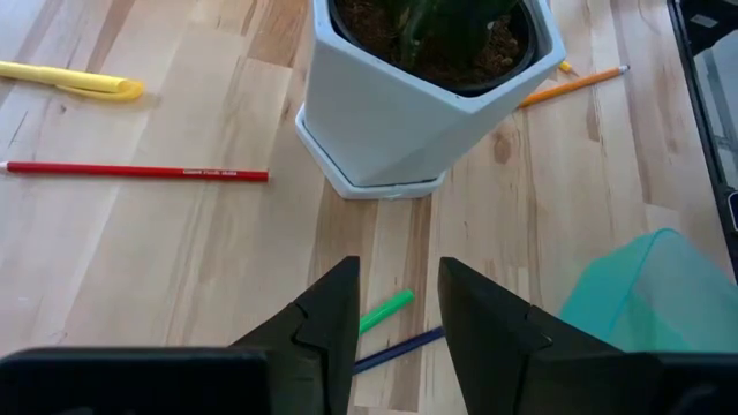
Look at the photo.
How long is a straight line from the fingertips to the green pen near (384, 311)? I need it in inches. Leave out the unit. 6.2
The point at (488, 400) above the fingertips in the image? no
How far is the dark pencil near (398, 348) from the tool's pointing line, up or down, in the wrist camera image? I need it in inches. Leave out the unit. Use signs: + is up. -4.8
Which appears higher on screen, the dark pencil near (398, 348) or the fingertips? the fingertips
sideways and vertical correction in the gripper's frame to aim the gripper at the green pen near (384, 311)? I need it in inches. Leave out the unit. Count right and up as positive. [-0.1, -3.9]
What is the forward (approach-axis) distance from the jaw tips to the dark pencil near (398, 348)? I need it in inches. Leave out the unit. 4.4
